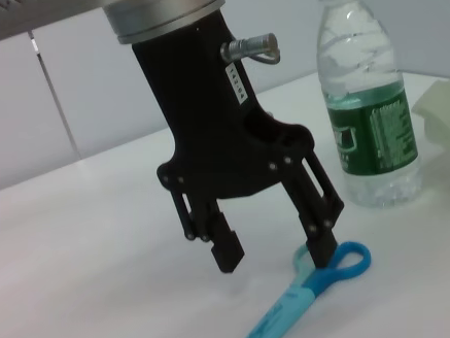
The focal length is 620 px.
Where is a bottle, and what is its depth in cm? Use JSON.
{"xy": [365, 96], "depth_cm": 43.5}
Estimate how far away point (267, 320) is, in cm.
35.2
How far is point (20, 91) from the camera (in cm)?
77.8
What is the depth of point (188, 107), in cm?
31.4
